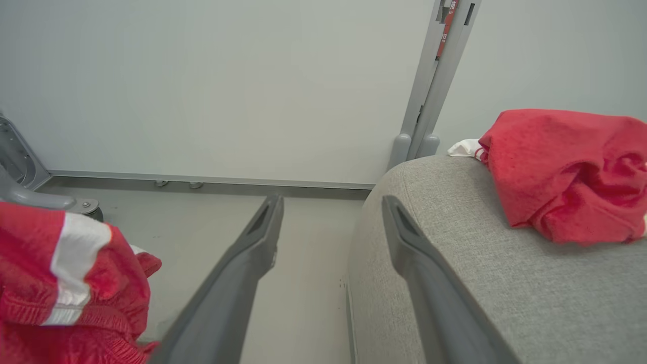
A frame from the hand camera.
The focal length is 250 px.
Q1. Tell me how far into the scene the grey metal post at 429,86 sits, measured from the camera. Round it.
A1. Roughly 51 cm.

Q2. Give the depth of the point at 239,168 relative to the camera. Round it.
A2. Roughly 63 cm.

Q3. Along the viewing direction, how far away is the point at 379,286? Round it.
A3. Roughly 25 cm.

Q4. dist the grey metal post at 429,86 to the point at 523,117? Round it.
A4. Roughly 31 cm.

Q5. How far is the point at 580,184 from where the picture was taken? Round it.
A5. Roughly 18 cm.

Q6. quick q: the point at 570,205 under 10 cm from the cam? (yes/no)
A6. No.

